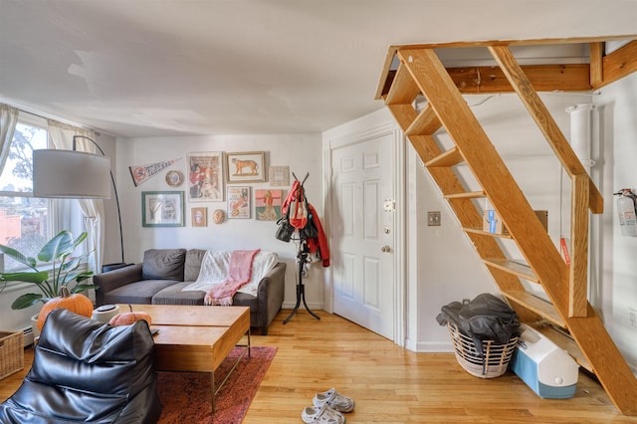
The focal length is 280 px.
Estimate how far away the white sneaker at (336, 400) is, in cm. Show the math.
Edge pixels: (313, 396), (355, 406)
True span parallel to the image plane ≈ 27.0 cm
Span in the image = √((355 − 313)² + (406 − 396)²) = 43 px
Distance = focal length × true span ÷ span in the image = 280 × 27.0 ÷ 43 = 175.8 cm
